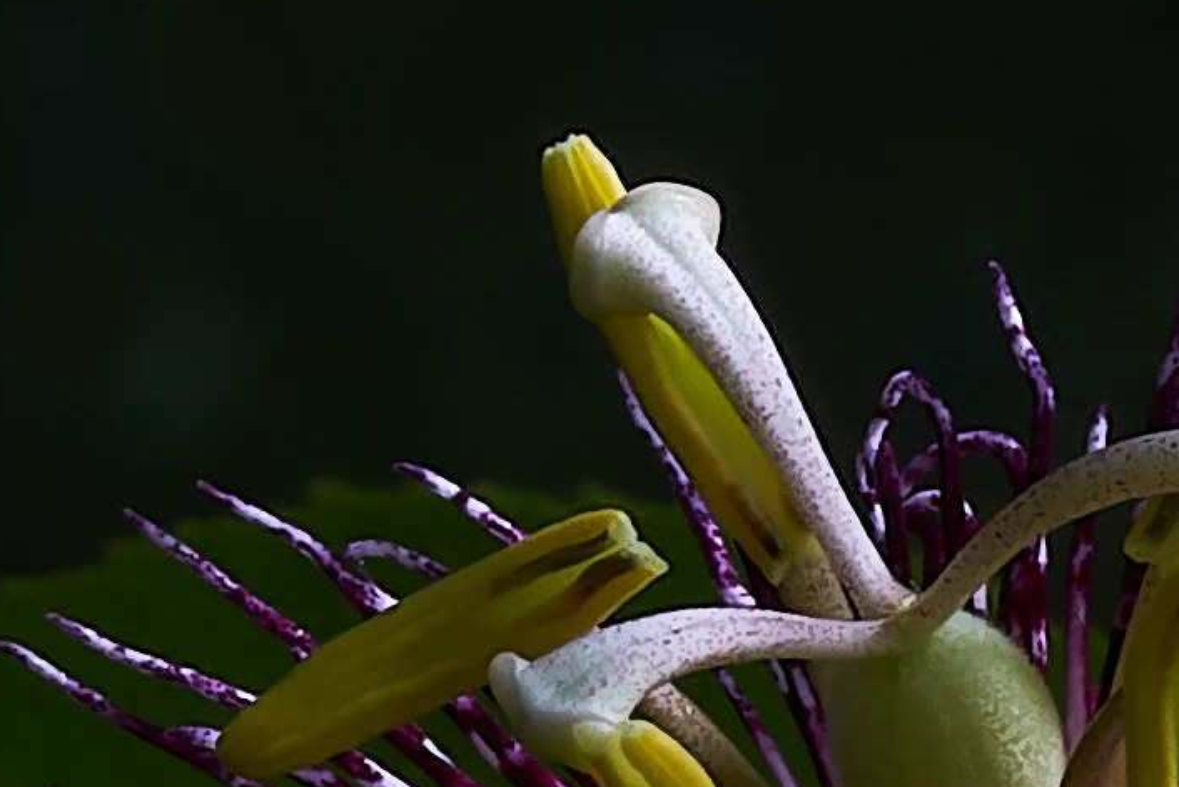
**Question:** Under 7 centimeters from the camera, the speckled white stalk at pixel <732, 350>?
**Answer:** No.

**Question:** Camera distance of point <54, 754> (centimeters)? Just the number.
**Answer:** 16.6

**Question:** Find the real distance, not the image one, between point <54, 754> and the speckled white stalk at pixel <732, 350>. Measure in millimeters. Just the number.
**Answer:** 52

